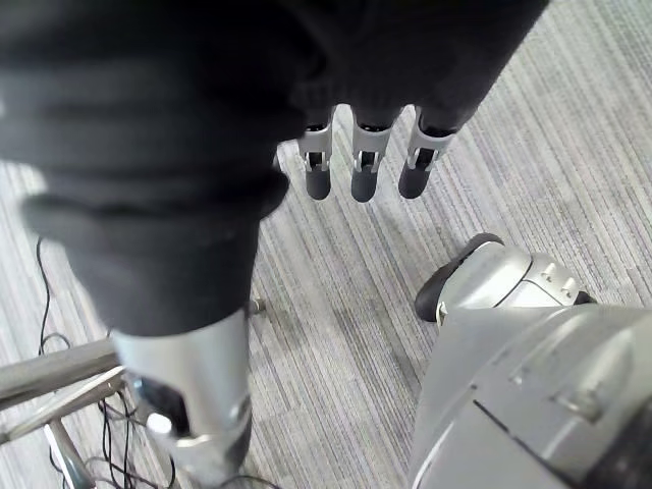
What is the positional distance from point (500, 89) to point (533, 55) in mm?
69

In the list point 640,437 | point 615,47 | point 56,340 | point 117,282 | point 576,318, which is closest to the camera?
point 117,282

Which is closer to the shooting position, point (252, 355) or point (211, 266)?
point (211, 266)

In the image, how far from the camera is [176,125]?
0.049 m

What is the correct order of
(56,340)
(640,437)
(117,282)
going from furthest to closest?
(56,340)
(640,437)
(117,282)

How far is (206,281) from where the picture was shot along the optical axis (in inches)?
2.66

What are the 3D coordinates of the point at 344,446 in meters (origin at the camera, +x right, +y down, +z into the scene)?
(0.051, 0.361, 0.586)

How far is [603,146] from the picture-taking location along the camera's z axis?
0.483m

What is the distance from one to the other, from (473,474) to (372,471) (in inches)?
22.52

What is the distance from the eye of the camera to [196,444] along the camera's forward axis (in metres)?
0.111

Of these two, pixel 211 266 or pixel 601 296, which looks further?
pixel 601 296

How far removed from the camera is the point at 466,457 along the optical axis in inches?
4.51

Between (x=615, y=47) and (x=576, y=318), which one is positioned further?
(x=615, y=47)

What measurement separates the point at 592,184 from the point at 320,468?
2.252 feet

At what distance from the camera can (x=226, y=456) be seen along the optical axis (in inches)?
4.85

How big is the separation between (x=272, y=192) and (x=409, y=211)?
529 mm

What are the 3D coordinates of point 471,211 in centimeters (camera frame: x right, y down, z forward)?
(26.4, -7.8, 53.5)

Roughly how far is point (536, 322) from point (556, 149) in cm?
50.3

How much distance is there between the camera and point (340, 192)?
1.914 ft

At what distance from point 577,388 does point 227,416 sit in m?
0.115

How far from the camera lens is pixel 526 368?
0.122 meters

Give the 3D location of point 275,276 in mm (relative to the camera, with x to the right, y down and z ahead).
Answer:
(-84, 40, 611)

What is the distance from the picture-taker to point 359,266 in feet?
1.900
